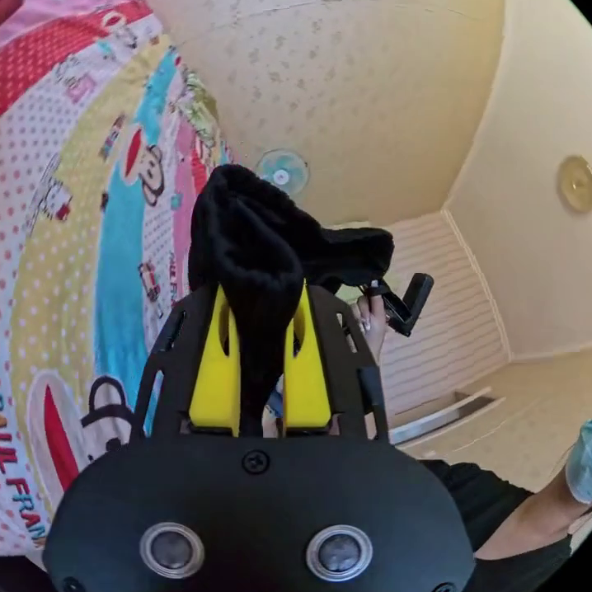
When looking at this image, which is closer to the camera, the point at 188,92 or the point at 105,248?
the point at 105,248

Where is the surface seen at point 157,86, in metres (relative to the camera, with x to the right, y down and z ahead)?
(-0.410, -0.653, 0.445)

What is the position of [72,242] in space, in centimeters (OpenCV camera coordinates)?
(-29.2, -6.6, 20.7)

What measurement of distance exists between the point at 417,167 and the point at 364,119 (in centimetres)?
76.6

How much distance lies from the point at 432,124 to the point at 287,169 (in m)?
1.206

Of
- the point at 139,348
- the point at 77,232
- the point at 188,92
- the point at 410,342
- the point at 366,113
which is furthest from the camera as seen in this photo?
the point at 410,342

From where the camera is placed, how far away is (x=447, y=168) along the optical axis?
5.673 ft

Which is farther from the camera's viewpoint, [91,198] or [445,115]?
[445,115]

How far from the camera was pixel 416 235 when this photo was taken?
240.9cm

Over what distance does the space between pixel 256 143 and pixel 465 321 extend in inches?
99.55

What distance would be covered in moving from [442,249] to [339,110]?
190.8cm

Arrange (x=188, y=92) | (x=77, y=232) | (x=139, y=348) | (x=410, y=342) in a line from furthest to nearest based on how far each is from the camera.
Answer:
(x=410, y=342) → (x=188, y=92) → (x=139, y=348) → (x=77, y=232)

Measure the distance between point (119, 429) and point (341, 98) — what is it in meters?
1.681

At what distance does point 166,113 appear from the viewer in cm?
50.5

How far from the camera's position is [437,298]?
2208 millimetres

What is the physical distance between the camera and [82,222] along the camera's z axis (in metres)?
0.227

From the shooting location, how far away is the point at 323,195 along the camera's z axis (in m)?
1.849

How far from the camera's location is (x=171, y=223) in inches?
18.89

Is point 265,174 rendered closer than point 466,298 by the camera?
Yes

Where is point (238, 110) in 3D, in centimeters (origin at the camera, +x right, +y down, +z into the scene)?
(-29.2, -103.6, 100.9)

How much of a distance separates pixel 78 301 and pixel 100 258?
8.0 centimetres

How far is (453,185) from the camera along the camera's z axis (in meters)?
1.989

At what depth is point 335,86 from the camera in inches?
39.27
